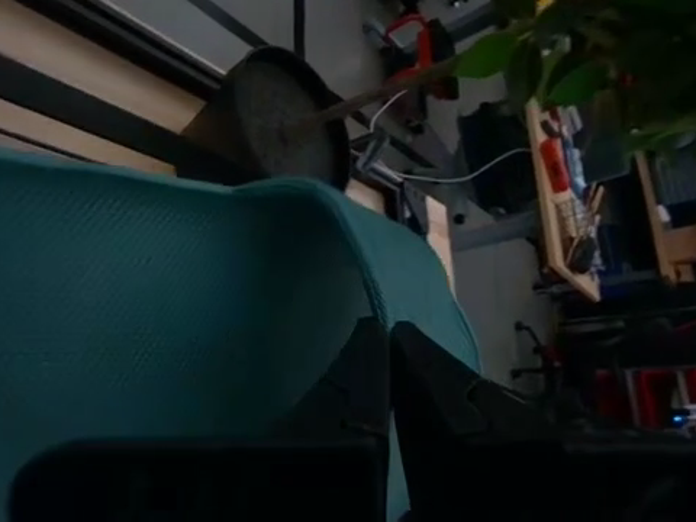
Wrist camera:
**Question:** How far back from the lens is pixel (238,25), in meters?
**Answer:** 1.83 m.

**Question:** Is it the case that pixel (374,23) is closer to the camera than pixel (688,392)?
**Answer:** Yes.

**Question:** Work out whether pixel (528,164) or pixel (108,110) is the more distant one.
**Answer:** Pixel (528,164).

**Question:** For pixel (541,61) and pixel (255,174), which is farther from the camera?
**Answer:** Pixel (255,174).

